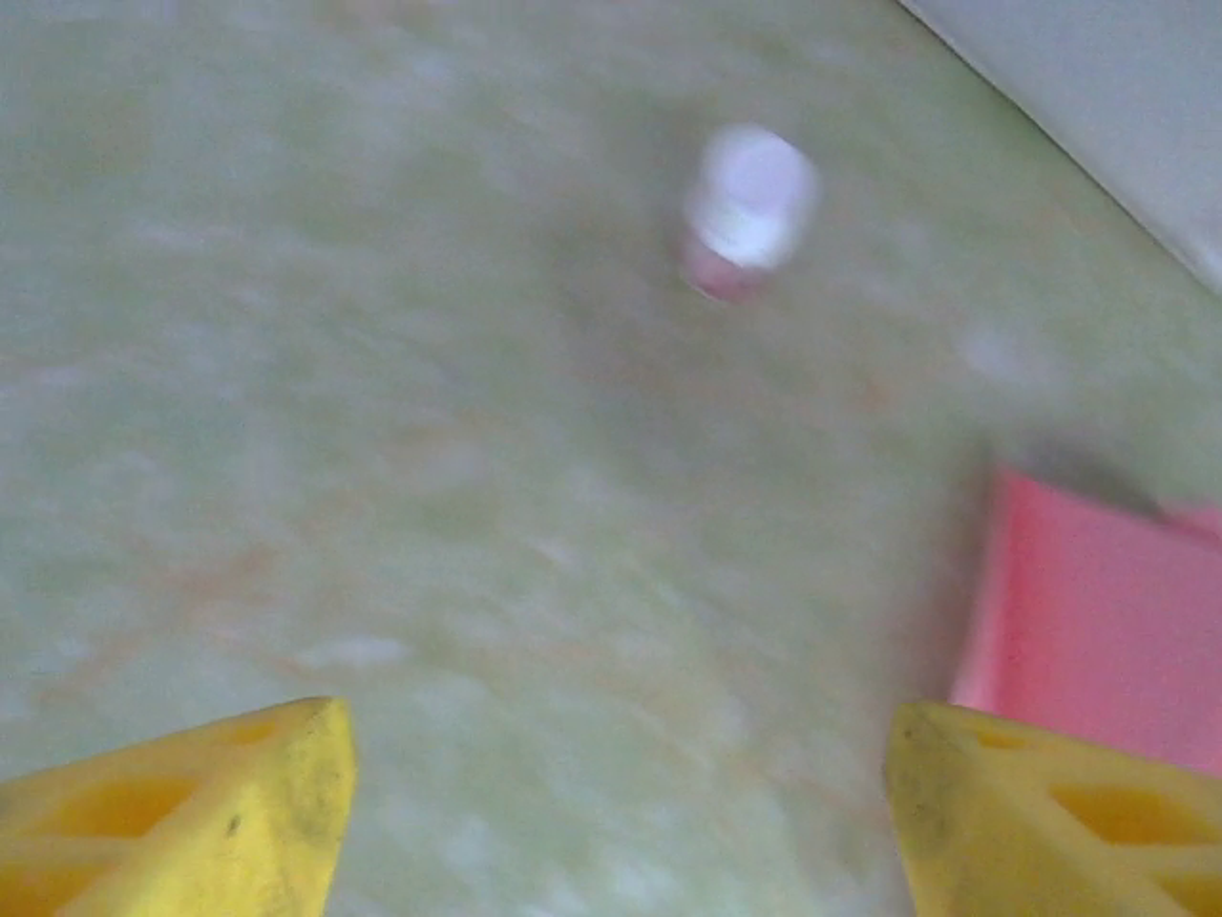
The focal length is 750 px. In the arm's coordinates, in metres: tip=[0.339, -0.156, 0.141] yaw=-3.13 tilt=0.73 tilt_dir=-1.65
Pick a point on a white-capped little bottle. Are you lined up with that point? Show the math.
White-capped little bottle: pixel (749, 211)
Spot straight below the gripper: (585, 654)
Gap right in the image: about 0.038 m
Gap up in the image: about 0.113 m
Image right, in the arm's axes = (cos(yaw), sin(yaw)) = (cos(-3.13), sin(-3.13)) = (-1.000, -0.012)
Image up, in the arm's axes = (-sin(yaw), cos(yaw)) = (0.012, -1.000)
Move = gap right * image right + gap up * image up = 0.038 * (-1.000, -0.012) + 0.113 * (0.012, -1.000) = (-0.037, -0.113) m
Target = tip + move = (0.339, -0.156) + (-0.037, -0.113) = (0.302, -0.269) m
Length of the move = sqrt((-0.037)^2 + (-0.113)^2) = 0.119 m
Lined up (within 0.02 m)? 0.119 >= 0.02, so no
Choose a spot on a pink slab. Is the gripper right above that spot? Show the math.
Pink slab: pixel (1098, 631)
Spot straight below the gripper: (585, 654)
Gap right in the image: about 0.156 m
Gap up in the image: about 0.009 m
Image right, in the arm's axes = (cos(yaw), sin(yaw)) = (cos(-3.13), sin(-3.13)) = (-1.000, -0.012)
Image up, in the arm's axes = (-sin(yaw), cos(yaw)) = (0.012, -1.000)
Move = gap right * image right + gap up * image up = 0.156 * (-1.000, -0.012) + 0.009 * (0.012, -1.000) = (-0.156, -0.011) m
Target = tip + move = (0.339, -0.156) + (-0.156, -0.011) = (0.183, -0.167) m
Length of the move = sqrt((-0.156)^2 + (-0.011)^2) = 0.156 m
Lined up (within 0.02 m)? 0.156 >= 0.02, so no
